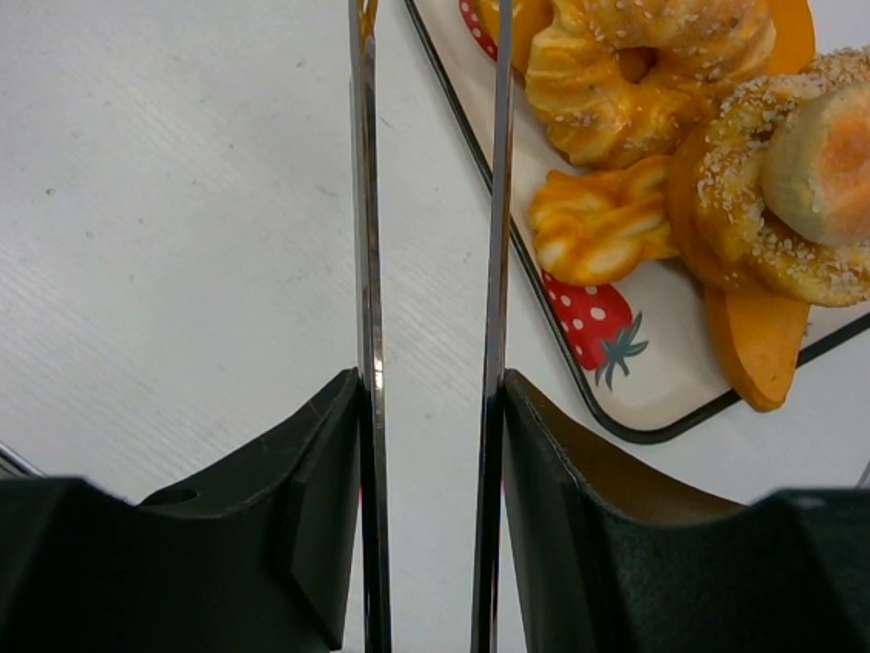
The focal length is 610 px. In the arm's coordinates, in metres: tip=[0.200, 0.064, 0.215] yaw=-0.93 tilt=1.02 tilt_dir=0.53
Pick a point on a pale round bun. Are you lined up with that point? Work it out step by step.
Pale round bun: pixel (841, 164)
Going straight down, the gripper lands at: (368, 371)
Gap right in the image ≈ 0.162 m
Gap up in the image ≈ 0.076 m
Image right, in the arm's axes = (cos(yaw), sin(yaw)) = (cos(-0.93), sin(-0.93)) = (0.598, -0.802)
Image up, in the arm's axes = (-sin(yaw), cos(yaw)) = (0.802, 0.598)
Move = gap right × image right + gap up × image up = 0.162 × (0.598, -0.802) + 0.076 × (0.802, 0.598) = (0.158, -0.084) m
Target = tip + move = (0.200, 0.064) + (0.158, -0.084) = (0.358, -0.020) m
Distance to move = √(0.158² + (-0.084)²) = 0.179 m
Lined up (within 0.02 m)? 0.179 ≥ 0.02, so no
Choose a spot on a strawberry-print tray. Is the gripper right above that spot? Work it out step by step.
Strawberry-print tray: pixel (632, 336)
Going straight down, the gripper lands at: (368, 371)
Gap right in the image ≈ 0.167 m
Gap up in the image ≈ 0.023 m
Image right, in the arm's axes = (cos(yaw), sin(yaw)) = (cos(-0.93), sin(-0.93)) = (0.598, -0.802)
Image up, in the arm's axes = (-sin(yaw), cos(yaw)) = (0.802, 0.598)
Move = gap right × image right + gap up × image up = 0.167 × (0.598, -0.802) + 0.023 × (0.802, 0.598) = (0.118, -0.120) m
Target = tip + move = (0.200, 0.064) + (0.118, -0.120) = (0.318, -0.056) m
Distance to move = √(0.118² + (-0.120)²) = 0.168 m
Lined up (within 0.02 m)? 0.168 ≥ 0.02, so no
